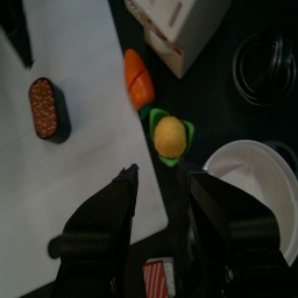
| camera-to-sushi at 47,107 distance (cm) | 25.3 |
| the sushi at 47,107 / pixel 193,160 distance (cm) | 21.1 |
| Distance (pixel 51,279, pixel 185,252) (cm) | 18.9 |
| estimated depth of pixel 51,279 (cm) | 25.4 |
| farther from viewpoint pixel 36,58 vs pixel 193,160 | pixel 36,58 |
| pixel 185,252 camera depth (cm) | 24.2 |
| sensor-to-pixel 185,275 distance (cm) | 23.3 |
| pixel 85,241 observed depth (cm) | 5.8 |
